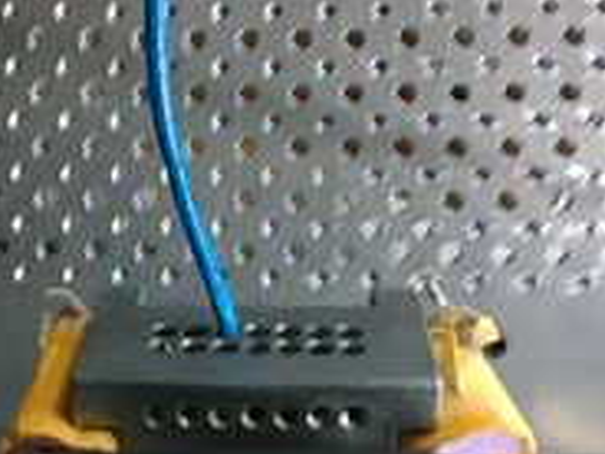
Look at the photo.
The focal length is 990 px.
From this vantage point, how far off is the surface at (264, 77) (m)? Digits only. 0.400
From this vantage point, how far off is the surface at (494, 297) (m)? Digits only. 0.404
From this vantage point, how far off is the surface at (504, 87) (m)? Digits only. 0.397
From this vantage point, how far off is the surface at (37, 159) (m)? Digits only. 0.408
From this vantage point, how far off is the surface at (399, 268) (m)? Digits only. 0.405
